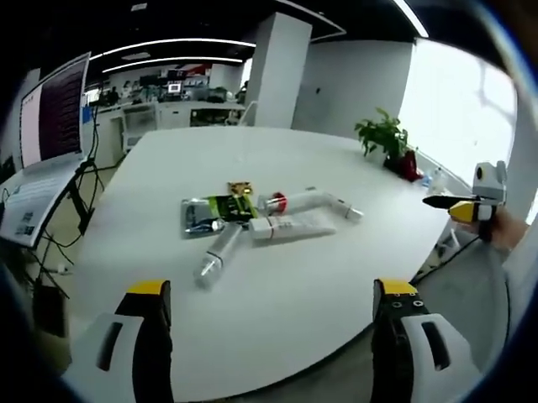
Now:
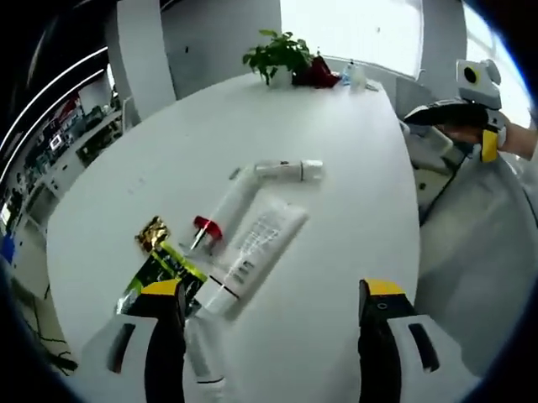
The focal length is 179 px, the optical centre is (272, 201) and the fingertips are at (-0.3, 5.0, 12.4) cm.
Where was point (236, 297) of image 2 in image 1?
[271, 236]
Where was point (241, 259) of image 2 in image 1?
[289, 221]
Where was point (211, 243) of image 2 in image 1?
[274, 210]
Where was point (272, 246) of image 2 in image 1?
[308, 229]
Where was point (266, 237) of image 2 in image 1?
[307, 223]
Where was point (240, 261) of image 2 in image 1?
[288, 221]
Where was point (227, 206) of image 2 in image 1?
[296, 200]
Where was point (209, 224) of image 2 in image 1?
[282, 199]
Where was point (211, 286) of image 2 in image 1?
[264, 220]
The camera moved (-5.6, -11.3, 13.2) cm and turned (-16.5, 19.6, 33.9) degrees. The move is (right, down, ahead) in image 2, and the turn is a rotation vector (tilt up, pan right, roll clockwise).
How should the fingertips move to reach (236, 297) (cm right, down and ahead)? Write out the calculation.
Match in image 1: (271, 236)
Lens distortion: too large to triangulate
Depth by eye ≈ 17.6 cm
Right of the camera ≈ -4.0 cm
Down from the camera ≈ 10.8 cm
From the fingertips = (right, down, depth) - fingertips = (-4.0, 10.8, 17.6) - (-0.3, 5.0, 12.4) = (-3.7, 5.8, 5.2) cm
Would closing now pinch that exact spot? no
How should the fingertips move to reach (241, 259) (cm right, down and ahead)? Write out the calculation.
Match in image 1: (289, 221)
Lens distortion: small
Corrected for the turn = (289, 221) rotated by (16.5, -19.6, -33.9) degrees = (223, 176)
Shift in y = 176 - 259 = -83 px
Pixels from centre = 176 - 201 = -25 px
Depth = (focal length * move down - pixels from centre * move ahead) / shift = (179 * (-11.3) - (-25) * 13.2) / (-83) = (-2022.7 - (-330)) / (-83) = -1692.7 / (-83) = 20.4 cm
Right of the camera ≈ -3.7 cm
Down from the camera ≈ 7.0 cm
From the fingertips = (right, down, depth) - fingertips = (-3.7, 7.0, 20.4) - (-0.3, 5.0, 12.4) = (-3.4, 2.0, 8.0) cm
Would closing now pinch that exact spot? no
